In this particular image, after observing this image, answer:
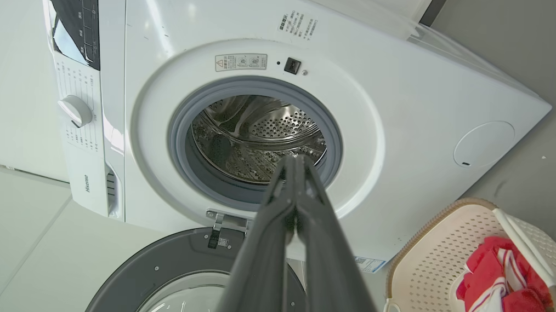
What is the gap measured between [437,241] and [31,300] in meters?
1.342

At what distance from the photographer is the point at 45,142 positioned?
125.0 cm

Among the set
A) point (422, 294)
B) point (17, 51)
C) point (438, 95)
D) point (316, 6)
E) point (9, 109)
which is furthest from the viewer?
point (9, 109)

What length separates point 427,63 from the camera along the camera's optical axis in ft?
1.301

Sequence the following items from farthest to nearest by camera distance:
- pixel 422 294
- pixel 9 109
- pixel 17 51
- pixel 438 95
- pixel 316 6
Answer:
1. pixel 9 109
2. pixel 17 51
3. pixel 422 294
4. pixel 438 95
5. pixel 316 6

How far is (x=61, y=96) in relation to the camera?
0.476 m

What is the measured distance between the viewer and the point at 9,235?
1.130 meters

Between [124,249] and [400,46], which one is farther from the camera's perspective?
[124,249]

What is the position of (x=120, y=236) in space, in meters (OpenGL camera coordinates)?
(-0.734, -0.373, -1.291)

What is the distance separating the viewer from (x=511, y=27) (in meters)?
0.589

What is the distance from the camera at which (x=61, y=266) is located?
3.630 feet

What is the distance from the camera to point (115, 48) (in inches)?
16.04

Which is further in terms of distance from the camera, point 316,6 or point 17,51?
point 17,51

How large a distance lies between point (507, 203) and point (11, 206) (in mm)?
1811

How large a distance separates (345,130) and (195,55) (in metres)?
0.287

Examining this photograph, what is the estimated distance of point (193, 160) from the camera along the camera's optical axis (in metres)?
0.594

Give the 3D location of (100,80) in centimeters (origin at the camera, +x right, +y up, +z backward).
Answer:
(-28.9, 12.4, -44.5)

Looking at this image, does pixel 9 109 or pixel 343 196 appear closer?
pixel 343 196

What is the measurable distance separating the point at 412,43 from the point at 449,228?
0.347 m

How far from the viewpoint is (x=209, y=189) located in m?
0.624

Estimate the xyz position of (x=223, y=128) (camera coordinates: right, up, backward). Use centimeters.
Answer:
(-19.1, 9.7, -95.4)

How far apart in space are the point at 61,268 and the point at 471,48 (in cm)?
163.2

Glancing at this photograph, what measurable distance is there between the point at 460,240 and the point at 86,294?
127.7 cm
